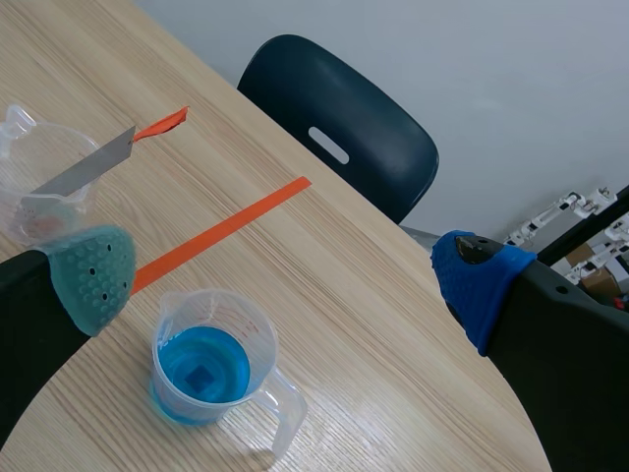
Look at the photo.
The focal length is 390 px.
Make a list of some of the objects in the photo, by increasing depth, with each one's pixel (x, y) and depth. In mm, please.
orange tape strip: [171, 121], 304 mm
gray strip: [117, 150], 325 mm
clear plastic measuring cup: [232, 313], 325 mm
clear plastic measuring cup: [32, 152], 350 mm
orange tape strip: [177, 257], 416 mm
dark blue chair: [300, 85], 774 mm
cardboard box: [601, 282], 1831 mm

